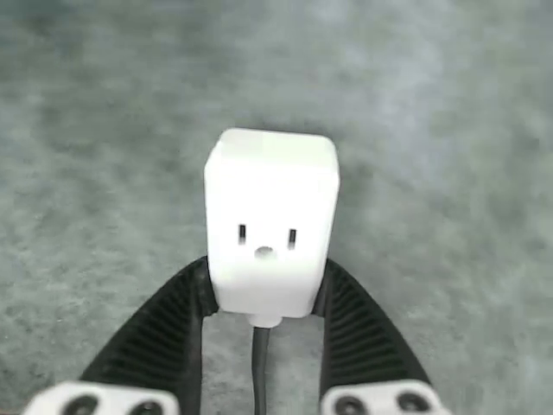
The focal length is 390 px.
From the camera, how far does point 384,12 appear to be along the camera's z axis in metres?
0.095

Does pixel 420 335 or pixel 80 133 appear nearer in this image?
pixel 80 133

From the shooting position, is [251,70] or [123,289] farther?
[123,289]

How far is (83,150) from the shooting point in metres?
0.109

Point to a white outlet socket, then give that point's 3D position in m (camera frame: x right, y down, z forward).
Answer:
(270, 220), at (-0.004, 0.003, 0.097)

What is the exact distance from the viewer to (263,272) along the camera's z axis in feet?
0.350

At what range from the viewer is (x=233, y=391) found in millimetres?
148

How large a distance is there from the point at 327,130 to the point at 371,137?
0.50 inches

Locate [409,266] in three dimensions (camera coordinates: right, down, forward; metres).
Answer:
(0.040, 0.019, 0.126)

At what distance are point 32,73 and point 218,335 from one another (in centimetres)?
9.7

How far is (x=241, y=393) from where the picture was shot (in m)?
0.149

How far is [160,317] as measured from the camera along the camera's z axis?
9.4 centimetres

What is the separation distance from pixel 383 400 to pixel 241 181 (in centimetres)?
5.4

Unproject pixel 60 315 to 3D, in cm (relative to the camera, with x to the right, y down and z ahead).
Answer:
(-7.6, 3.6, 13.3)

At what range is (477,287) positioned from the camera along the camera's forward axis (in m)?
0.130

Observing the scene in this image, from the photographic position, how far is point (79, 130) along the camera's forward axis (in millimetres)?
106

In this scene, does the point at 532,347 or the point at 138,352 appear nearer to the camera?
the point at 138,352
